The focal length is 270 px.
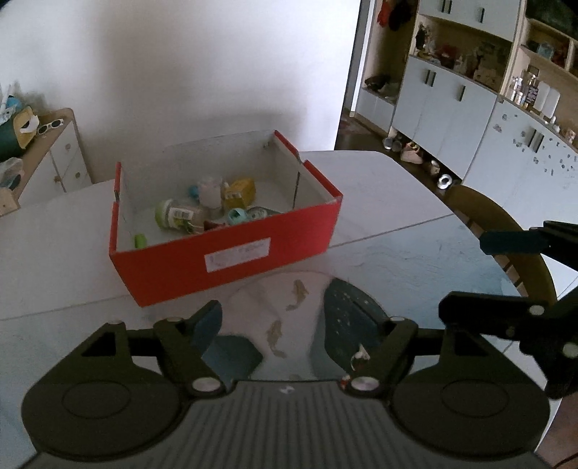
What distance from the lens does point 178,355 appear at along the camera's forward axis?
0.225 ft

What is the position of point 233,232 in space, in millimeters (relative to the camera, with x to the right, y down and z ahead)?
(-53, -7, 271)

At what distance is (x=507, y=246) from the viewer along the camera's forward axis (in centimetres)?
13.3

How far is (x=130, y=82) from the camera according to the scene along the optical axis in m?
0.80

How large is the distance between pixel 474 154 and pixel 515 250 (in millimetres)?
2037

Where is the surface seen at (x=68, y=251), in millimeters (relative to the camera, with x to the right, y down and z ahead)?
(-364, 20, 344)

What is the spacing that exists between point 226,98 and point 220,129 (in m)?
0.15

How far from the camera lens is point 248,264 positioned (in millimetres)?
329

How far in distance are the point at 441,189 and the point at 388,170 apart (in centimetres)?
171.8

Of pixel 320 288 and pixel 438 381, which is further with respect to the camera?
pixel 320 288

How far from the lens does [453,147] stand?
5.763ft

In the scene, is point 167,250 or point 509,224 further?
point 509,224

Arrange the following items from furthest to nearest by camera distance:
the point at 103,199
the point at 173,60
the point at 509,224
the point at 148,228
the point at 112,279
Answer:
the point at 173,60, the point at 509,224, the point at 103,199, the point at 148,228, the point at 112,279

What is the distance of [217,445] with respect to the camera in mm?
38

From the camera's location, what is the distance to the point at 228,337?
11.43 inches

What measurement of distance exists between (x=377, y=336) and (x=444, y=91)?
232.2cm

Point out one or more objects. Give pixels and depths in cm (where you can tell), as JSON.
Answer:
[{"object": "green lid", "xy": [162, 214], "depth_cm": 36.6}, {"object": "yellow carton", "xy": [238, 191], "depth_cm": 39.5}, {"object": "red cardboard box", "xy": [231, 253], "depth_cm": 29.7}, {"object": "green tube", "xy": [140, 240], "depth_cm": 35.7}, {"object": "pale cup", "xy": [210, 189], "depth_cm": 37.7}, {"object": "teal tape dispenser", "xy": [240, 217]}]

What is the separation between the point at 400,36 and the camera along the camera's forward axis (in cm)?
203.5
